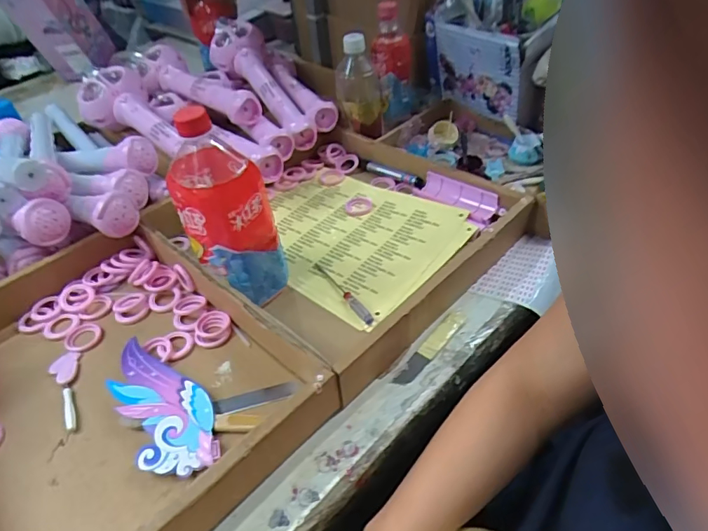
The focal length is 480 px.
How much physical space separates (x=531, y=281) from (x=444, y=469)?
0.842 ft

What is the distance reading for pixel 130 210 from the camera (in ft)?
1.891

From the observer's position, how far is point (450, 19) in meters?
0.753

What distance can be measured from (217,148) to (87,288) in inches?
9.60

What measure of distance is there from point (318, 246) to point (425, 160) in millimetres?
232

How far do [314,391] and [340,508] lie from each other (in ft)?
0.315

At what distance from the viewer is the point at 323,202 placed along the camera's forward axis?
27.66 inches

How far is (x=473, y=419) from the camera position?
1.313 feet

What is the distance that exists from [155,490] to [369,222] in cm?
40.2

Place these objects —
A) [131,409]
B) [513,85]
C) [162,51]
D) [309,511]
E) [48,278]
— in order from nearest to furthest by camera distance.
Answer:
1. [309,511]
2. [131,409]
3. [48,278]
4. [513,85]
5. [162,51]

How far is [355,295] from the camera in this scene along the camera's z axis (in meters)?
0.545

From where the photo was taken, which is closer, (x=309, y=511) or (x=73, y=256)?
(x=309, y=511)

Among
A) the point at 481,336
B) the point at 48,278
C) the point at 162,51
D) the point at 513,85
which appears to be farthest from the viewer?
the point at 162,51

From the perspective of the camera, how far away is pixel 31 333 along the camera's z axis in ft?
1.754

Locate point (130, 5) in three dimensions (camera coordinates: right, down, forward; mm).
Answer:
(-754, -880, 1620)

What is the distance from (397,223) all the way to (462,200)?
0.321ft

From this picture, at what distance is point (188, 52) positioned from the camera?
1.229 m

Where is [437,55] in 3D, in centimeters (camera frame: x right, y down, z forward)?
(14.1, -35.3, 80.6)

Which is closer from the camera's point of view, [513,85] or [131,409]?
[131,409]

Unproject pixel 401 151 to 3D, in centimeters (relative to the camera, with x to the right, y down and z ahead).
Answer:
(7.3, -17.6, 74.2)

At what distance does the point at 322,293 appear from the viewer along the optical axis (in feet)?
1.830

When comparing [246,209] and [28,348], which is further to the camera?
[28,348]

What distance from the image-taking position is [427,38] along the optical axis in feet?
2.623
